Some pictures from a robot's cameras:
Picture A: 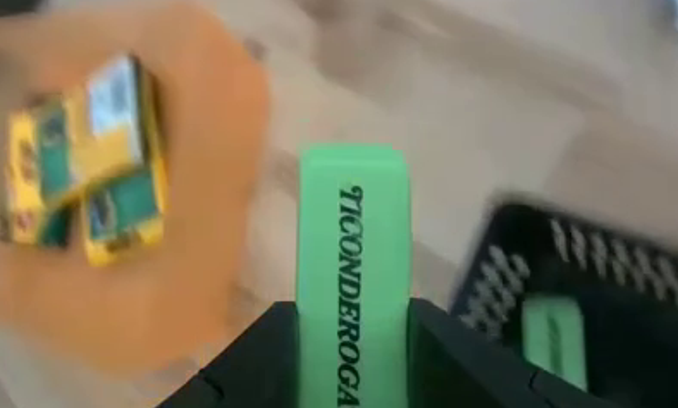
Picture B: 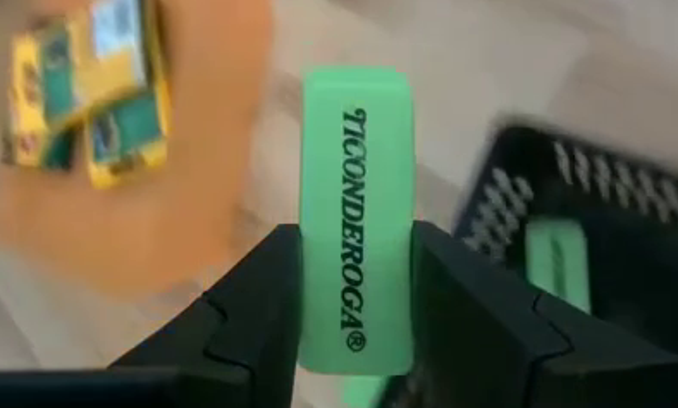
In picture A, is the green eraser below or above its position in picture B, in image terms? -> Below
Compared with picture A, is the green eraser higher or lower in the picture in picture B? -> Higher
